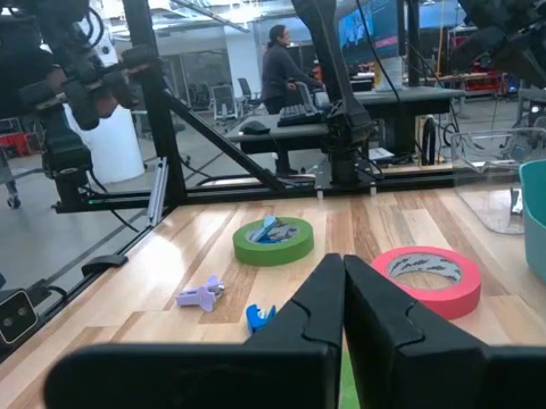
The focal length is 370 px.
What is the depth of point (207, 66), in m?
4.61
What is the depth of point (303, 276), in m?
0.47
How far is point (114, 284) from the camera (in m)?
0.49
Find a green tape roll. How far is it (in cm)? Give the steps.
Position in the image: (259, 255)
Opposite edges: (235, 248), (311, 236)
Apparent size = √((311 − 235)² + (248 − 236)²) = 77 px
True size ≈ 11.0 cm
Depth = focal length × true size / apparent size = 370 × 11.0 / 77 = 52.9 cm
